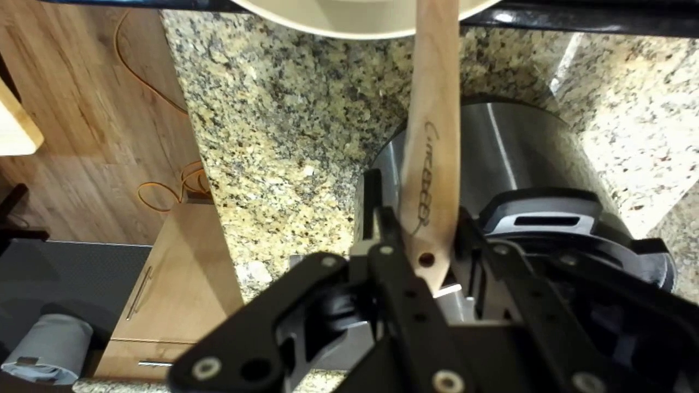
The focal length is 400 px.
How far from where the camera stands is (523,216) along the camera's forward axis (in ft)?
0.856

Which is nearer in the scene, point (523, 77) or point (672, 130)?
point (523, 77)

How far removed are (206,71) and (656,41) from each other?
1.408ft

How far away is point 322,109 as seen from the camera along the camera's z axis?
43.5 cm

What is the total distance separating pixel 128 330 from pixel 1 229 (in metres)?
1.279

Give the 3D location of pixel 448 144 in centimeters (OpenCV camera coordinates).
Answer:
(3.6, -2.0, 14.8)

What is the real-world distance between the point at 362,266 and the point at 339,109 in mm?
330

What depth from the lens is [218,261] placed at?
1.536 metres

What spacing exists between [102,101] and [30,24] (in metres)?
0.301

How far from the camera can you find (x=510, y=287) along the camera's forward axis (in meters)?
0.100

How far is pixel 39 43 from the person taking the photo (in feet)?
4.357

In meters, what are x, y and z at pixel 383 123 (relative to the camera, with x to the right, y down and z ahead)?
(0.034, -0.083, 0.445)

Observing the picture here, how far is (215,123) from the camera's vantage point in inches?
17.92

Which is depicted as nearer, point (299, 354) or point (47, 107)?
point (299, 354)

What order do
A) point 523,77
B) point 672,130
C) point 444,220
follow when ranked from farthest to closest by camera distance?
point 672,130
point 523,77
point 444,220

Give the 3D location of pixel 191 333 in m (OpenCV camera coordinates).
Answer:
(-0.529, 0.449, 1.318)

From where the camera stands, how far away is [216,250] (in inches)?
62.01

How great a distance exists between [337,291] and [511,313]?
4.7cm

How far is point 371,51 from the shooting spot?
38.5cm

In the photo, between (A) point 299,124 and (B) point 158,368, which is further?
(B) point 158,368

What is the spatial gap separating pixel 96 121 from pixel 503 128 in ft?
5.454

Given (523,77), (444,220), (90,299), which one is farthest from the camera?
(90,299)

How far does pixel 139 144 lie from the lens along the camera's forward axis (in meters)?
1.628
